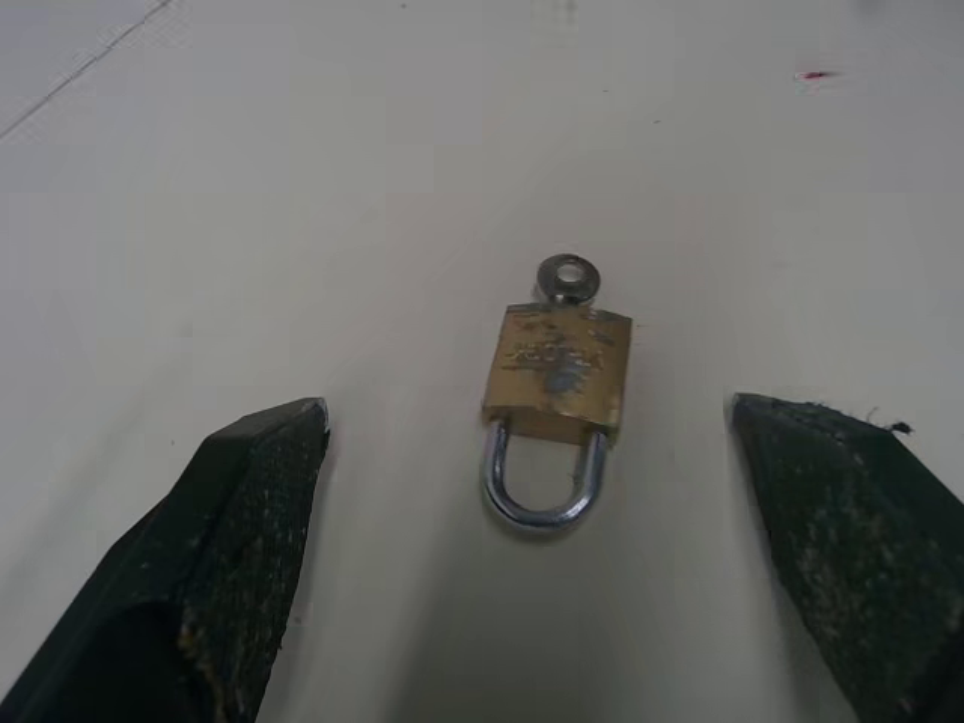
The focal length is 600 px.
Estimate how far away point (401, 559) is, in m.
0.097
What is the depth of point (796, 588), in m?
0.081
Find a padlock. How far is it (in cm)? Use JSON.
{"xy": [558, 377], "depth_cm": 10.0}
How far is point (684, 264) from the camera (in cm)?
12.0
